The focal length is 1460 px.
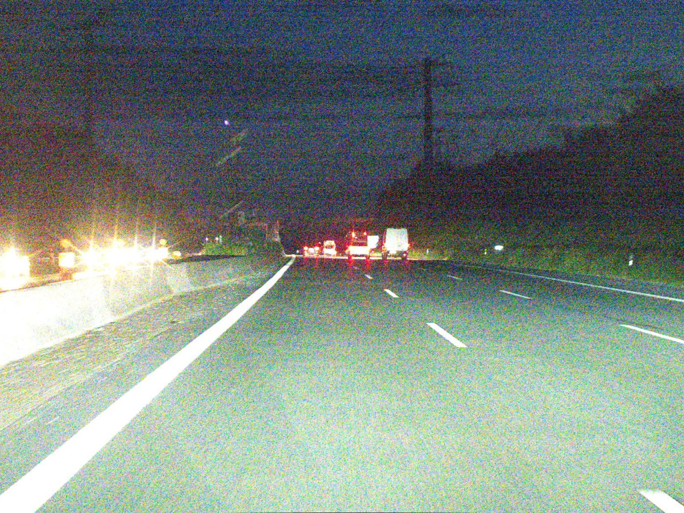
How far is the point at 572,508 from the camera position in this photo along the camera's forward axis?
27.3 feet

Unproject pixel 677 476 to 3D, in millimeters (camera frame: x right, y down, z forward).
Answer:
(2157, 1406, 9412)

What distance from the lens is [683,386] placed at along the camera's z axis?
15226 millimetres

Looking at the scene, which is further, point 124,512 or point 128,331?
point 128,331

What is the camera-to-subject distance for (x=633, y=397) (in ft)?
46.5

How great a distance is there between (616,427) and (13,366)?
760 centimetres

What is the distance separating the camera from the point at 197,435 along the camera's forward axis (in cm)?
1118

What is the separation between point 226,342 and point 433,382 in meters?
5.90

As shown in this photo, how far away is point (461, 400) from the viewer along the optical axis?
13.8 metres

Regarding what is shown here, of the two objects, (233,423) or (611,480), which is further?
(233,423)

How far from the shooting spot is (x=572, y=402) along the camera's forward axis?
1374 cm

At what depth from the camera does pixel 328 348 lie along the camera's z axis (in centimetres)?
1985

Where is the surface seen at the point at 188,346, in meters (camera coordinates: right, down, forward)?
(-2.07, 1.20, 19.73)

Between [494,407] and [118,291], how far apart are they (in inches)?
578

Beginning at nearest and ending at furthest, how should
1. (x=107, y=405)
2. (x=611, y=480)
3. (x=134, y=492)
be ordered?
1. (x=134, y=492)
2. (x=611, y=480)
3. (x=107, y=405)

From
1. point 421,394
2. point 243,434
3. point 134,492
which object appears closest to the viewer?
point 134,492

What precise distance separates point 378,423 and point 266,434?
3.28 ft

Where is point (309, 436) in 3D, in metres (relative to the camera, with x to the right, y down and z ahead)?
(-0.25, 1.35, 11.09)

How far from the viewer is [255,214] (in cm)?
7825

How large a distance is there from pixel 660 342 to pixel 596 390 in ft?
25.6

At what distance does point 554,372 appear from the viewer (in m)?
16.5

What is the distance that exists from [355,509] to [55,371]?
336 inches

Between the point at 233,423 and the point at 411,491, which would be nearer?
the point at 411,491
